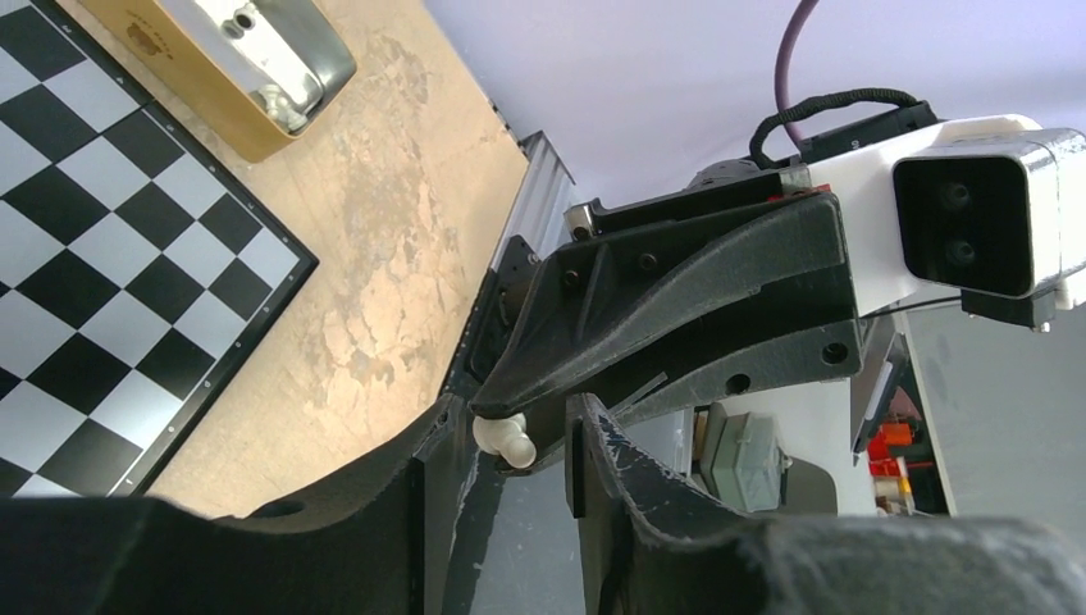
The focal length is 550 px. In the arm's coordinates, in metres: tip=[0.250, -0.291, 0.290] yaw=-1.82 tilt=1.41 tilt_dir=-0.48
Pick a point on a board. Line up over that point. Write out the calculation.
Board: pixel (156, 269)
Spot straight below the gripper: (508, 408)
Error right in the picture ~ -0.021 m
Error up in the picture ~ 0.119 m
Picture right, in the arm's axes = (cos(yaw), sin(yaw)) = (cos(-1.82), sin(-1.82)) = (-0.247, -0.969)
Picture up, in the arm's axes = (-sin(yaw), cos(yaw)) = (0.969, -0.247)
Move = error right * picture right + error up * picture up = -0.021 * (-0.247, -0.969) + 0.119 * (0.969, -0.247) = (0.120, -0.009) m
New position = tip + move = (0.250, -0.291) + (0.120, -0.009) = (0.370, -0.300) m
Length of the move = sqrt(0.120**2 + (-0.009)**2) = 0.120 m
Already lined up (within 0.02 m)? 0.120 >= 0.02, so no
